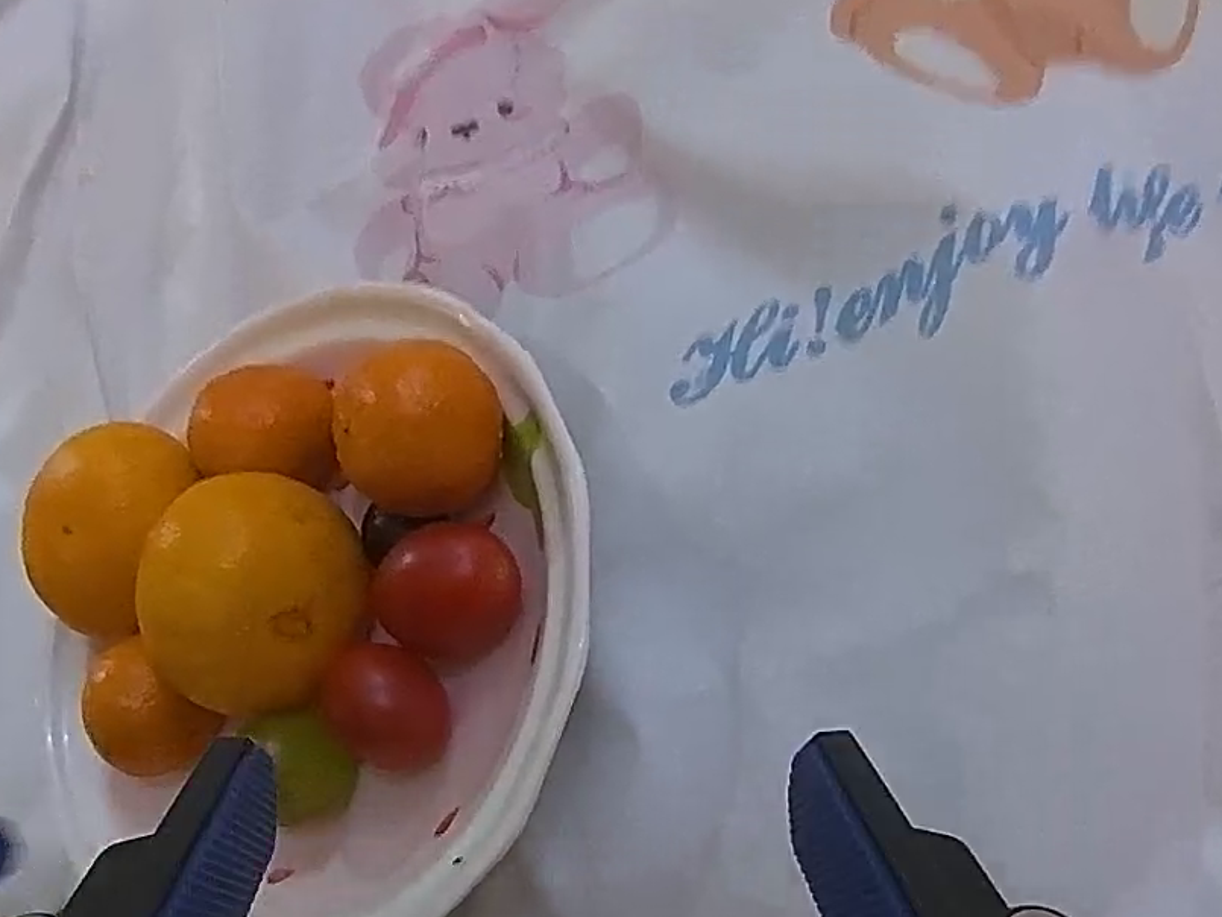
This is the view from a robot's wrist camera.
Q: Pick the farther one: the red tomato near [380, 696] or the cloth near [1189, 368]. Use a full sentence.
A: Given the red tomato near [380, 696] and the cloth near [1189, 368], the farther one from the lens is the red tomato.
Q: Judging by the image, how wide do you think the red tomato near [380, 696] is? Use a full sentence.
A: Width-wise, the red tomato near [380, 696] comes in at 35 mm.
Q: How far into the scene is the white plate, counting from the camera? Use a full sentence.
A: From the lens, the white plate is about 215 mm away.
